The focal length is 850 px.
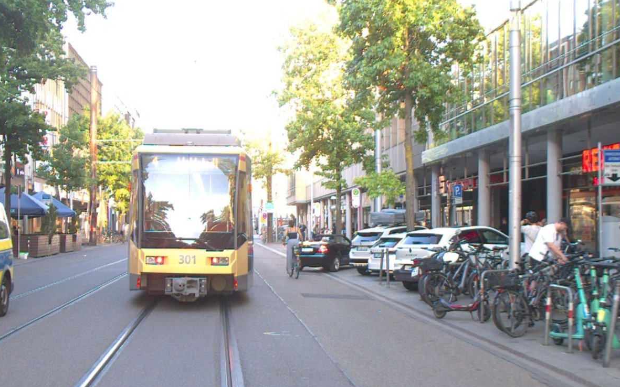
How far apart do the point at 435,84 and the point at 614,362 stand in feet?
46.8

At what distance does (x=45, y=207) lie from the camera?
4280 centimetres

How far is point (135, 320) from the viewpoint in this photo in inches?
545

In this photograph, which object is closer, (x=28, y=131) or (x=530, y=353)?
(x=530, y=353)

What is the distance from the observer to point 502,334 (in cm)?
1351

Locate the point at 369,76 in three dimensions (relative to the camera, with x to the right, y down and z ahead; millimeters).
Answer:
(1590, -3013, 23208)

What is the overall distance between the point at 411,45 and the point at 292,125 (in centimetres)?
1340

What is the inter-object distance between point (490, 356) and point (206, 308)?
6.48 metres

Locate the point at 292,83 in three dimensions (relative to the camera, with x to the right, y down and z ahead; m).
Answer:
(-0.83, -4.83, 39.39)

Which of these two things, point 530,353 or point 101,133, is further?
point 101,133

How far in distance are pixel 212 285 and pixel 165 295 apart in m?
2.01

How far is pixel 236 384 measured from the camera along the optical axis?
8.43 m

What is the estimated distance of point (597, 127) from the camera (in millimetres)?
23087

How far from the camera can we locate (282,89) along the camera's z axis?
39932 millimetres

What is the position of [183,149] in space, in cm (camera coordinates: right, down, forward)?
(-241, -81, 1605)

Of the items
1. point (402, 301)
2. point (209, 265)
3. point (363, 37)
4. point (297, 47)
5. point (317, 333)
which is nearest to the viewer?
point (317, 333)

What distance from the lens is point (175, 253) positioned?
15.2 metres

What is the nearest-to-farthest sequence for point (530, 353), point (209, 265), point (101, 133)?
point (530, 353), point (209, 265), point (101, 133)

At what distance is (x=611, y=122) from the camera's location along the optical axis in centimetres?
2225

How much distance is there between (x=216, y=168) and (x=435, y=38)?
10.2m

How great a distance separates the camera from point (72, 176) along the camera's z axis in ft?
177

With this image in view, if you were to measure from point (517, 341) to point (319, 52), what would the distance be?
88.4ft

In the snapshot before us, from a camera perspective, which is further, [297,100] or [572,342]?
[297,100]
